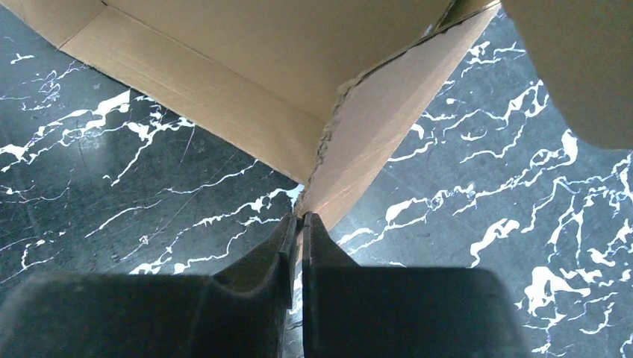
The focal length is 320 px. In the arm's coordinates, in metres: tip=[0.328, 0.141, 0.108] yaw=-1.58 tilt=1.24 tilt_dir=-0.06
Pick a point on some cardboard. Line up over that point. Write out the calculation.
Cardboard: pixel (251, 65)
Spot straight below the gripper: (287, 251)
Offset right in the picture: about -0.032 m
Offset up in the picture: about 0.133 m
Picture right, in the arm's axes = (cos(yaw), sin(yaw)) = (cos(-1.58), sin(-1.58)) = (-0.009, -1.000)
Picture up, in the arm's axes = (-sin(yaw), cos(yaw)) = (1.000, -0.009)
Move = offset right * picture right + offset up * picture up = -0.032 * (-0.009, -1.000) + 0.133 * (1.000, -0.009) = (0.133, 0.031) m
Goal = tip + move = (0.328, 0.141) + (0.133, 0.031) = (0.461, 0.172) m
Length of the move = sqrt(0.133^2 + 0.031^2) = 0.137 m
Lined up before the move (within 0.02 m)? 0.137 >= 0.02, so no
